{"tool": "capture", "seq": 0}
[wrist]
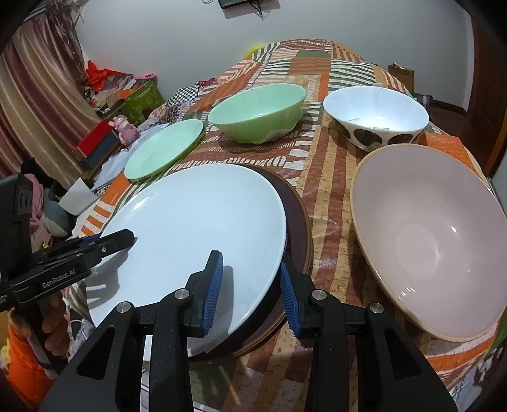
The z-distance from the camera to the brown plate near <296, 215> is 136 millimetres.
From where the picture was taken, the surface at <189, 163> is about 262 millimetres away.
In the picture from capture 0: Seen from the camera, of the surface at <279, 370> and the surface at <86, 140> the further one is the surface at <86, 140>.
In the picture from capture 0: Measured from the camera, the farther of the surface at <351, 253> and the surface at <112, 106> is the surface at <112, 106>.
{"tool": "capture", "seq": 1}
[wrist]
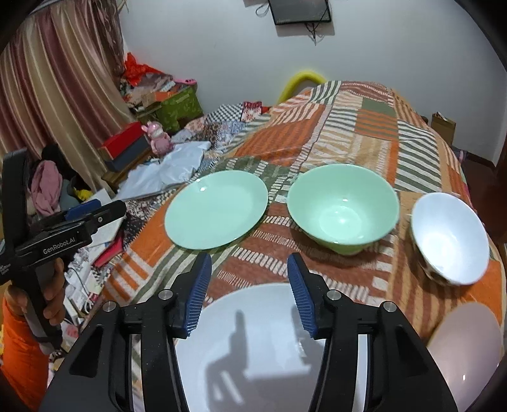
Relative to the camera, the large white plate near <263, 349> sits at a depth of 150 millimetres.
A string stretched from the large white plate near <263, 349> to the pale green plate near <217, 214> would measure 220 millimetres.
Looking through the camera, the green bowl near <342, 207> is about 259 millimetres away.
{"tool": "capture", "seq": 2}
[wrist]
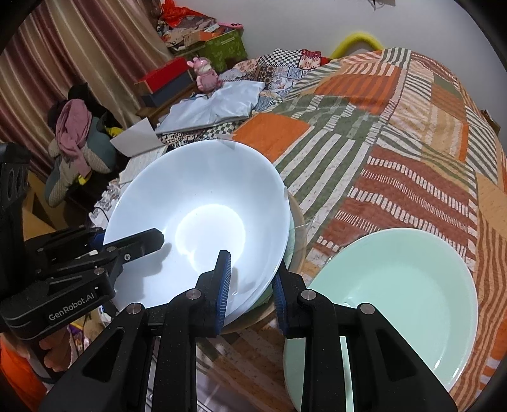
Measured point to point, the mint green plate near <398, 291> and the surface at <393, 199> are 102 millimetres apart.
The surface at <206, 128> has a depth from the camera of 609 millimetres.
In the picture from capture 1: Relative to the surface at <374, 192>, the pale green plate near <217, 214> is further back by 97 millimetres.
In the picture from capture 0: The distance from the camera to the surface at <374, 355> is 42 millimetres.
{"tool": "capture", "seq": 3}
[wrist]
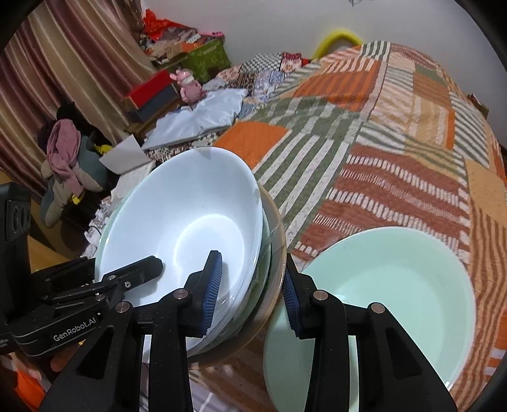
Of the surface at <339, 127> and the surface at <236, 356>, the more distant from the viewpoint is the surface at <339, 127>.
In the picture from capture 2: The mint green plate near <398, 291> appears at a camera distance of 118 millimetres.
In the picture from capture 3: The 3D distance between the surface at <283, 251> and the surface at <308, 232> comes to 88 millimetres.
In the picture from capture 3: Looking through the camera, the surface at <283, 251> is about 104 millimetres away.
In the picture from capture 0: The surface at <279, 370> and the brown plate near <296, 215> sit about 103 millimetres from each other.
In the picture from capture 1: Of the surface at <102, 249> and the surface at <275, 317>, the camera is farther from the surface at <102, 249>.
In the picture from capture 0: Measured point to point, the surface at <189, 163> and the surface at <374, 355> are 278 millimetres apart.
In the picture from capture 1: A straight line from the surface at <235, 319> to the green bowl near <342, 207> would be 204 millimetres long.
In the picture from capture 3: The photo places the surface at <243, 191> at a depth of 127 millimetres.
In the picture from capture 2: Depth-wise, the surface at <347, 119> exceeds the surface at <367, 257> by 137 millimetres.
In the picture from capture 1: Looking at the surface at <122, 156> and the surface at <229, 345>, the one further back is the surface at <122, 156>.
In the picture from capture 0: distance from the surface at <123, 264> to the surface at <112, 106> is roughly 1655 millimetres
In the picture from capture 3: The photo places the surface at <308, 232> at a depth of 183 millimetres.
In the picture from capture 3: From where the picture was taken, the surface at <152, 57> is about 1087 millimetres away.
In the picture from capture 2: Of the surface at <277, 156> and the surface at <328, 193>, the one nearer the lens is the surface at <328, 193>.
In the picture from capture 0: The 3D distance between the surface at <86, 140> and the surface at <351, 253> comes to 1252 millimetres.
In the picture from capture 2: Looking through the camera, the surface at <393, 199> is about 172 millimetres away.
